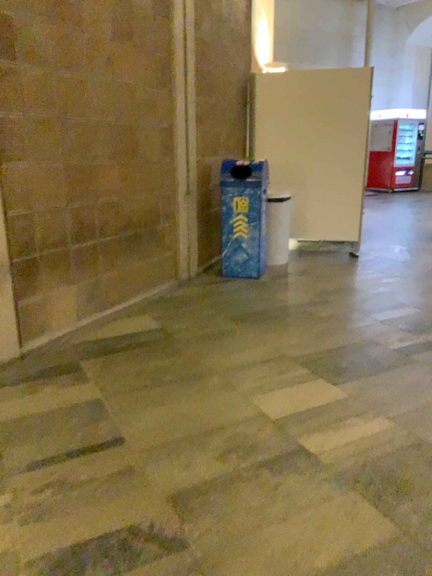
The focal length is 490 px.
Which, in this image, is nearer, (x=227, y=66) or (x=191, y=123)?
(x=191, y=123)

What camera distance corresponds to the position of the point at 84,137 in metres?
3.00

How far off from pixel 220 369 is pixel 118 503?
109 cm

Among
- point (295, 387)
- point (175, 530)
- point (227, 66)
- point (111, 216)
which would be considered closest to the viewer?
point (175, 530)

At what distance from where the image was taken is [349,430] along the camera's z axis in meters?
2.05

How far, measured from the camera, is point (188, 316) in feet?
11.3

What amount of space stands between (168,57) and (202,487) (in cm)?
318

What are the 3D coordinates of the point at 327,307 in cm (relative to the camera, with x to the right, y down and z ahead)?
(82, 15, 360)

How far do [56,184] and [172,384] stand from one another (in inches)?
53.8

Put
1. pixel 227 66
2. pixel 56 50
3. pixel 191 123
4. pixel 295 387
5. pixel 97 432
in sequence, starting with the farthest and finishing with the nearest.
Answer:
pixel 227 66
pixel 191 123
pixel 56 50
pixel 295 387
pixel 97 432

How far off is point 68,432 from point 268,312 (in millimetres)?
1820

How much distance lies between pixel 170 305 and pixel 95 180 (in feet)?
3.56

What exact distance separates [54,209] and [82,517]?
1.83 metres

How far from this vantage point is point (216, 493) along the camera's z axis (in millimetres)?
1676

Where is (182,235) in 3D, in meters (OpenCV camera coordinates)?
(-0.29, -0.46, 4.18)

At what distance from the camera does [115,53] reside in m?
3.16

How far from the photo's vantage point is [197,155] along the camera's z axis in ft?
14.2

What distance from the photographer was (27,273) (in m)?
2.74

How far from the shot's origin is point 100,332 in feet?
10.4

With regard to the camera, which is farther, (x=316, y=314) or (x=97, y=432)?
(x=316, y=314)

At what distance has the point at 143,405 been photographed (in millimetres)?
2262

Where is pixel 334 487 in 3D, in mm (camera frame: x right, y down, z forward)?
(412, 694, 1705)

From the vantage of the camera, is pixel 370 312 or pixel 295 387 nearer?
pixel 295 387
